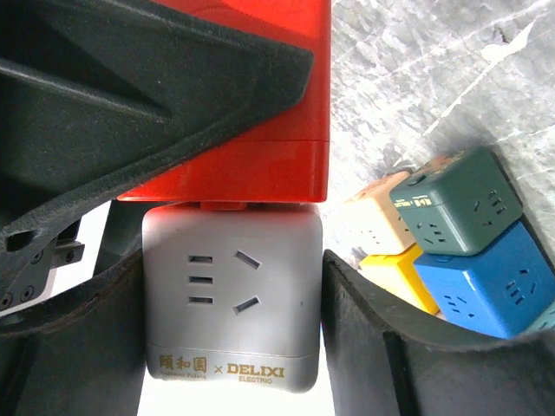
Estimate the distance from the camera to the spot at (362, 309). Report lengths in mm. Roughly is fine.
About 88 mm
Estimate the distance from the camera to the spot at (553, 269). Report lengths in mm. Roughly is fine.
About 273 mm
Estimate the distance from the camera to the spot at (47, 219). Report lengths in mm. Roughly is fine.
About 86 mm
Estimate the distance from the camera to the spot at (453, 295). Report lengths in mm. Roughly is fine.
About 275 mm
